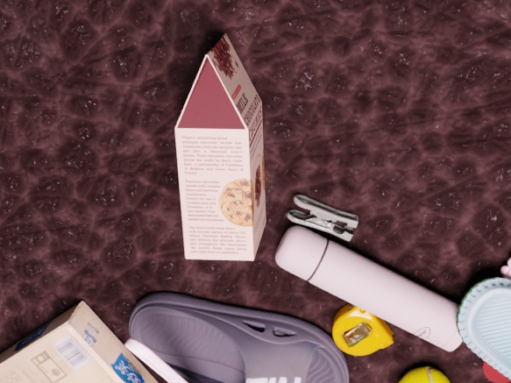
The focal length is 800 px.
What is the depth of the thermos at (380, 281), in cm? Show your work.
Edge pixels: (277, 246), (461, 338)
Real size parallel to the image plane ≈ 22.5 cm
Size in pixels = sqrt((461 - 277)^2 + (338 - 246)^2) = 206 px
Distance from the camera = focal length * real size / size in pixels = 800 * 22.5 / 206 = 87.4 cm
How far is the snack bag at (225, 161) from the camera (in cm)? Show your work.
Edge pixels: (223, 34), (230, 261)
Real size parallel to the image plane ≈ 22.7 cm
Size in pixels = sqrt((230 - 223)^2 + (261 - 34)^2) = 227 px
Distance from the camera = focal length * real size / size in pixels = 800 * 22.7 / 227 = 80.0 cm
